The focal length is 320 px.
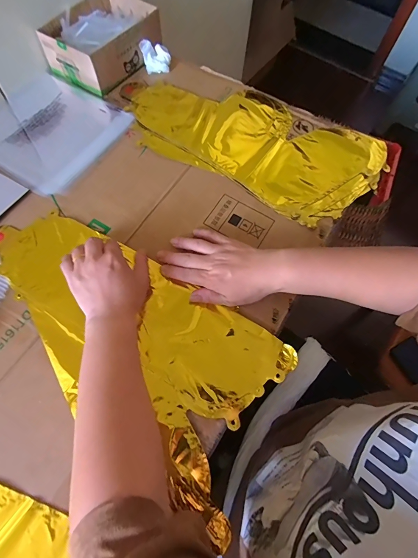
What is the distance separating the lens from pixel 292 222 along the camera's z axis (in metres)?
0.484

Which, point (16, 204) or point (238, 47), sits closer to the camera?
point (16, 204)

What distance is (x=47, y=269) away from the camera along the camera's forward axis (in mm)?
430

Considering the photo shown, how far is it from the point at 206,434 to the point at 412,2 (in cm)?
224.9

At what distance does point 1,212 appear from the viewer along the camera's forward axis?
466 millimetres

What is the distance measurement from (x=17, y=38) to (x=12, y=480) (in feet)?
2.248

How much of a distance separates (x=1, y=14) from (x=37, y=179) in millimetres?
301

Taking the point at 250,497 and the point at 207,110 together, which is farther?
the point at 207,110

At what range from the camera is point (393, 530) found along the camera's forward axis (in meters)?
0.218

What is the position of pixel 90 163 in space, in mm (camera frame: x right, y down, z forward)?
(-191, -187, 511)

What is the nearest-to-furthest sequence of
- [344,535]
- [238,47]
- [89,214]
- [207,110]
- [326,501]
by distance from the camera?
[344,535] < [326,501] < [89,214] < [207,110] < [238,47]

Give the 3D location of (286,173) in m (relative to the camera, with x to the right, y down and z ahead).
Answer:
(0.129, -0.176, 0.526)

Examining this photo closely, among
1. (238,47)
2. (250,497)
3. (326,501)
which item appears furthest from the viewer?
(238,47)

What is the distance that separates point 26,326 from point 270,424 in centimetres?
39.9

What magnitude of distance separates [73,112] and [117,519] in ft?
1.959

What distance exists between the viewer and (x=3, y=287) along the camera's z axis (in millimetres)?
415

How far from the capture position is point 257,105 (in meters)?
0.582

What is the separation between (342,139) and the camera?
555 mm

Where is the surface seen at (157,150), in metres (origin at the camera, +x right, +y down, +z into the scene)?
(-0.085, -0.213, 0.523)

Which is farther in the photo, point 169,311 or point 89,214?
point 89,214

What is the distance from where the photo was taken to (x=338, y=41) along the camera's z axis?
1.921m

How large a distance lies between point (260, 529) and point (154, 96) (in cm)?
65.0

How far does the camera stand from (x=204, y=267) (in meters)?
0.409
